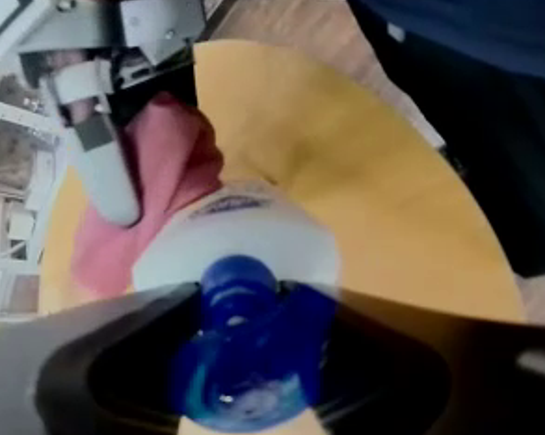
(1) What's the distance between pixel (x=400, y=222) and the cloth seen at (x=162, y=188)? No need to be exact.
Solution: About 17 centimeters apart.
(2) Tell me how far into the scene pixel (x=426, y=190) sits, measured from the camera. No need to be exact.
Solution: Roughly 20 centimeters from the viewpoint.
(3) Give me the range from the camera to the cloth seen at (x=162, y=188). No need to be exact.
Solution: Roughly 15 centimeters from the viewpoint.
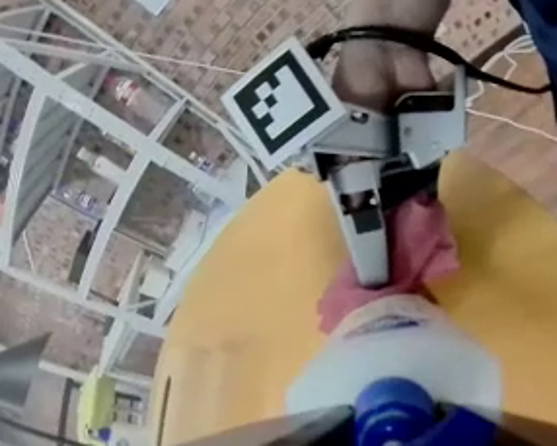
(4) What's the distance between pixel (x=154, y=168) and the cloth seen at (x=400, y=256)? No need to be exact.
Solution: About 168 centimeters apart.
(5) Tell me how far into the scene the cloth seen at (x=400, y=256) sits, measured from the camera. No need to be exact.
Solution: Roughly 21 centimeters from the viewpoint.
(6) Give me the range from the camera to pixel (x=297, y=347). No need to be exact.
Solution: Roughly 36 centimeters from the viewpoint.
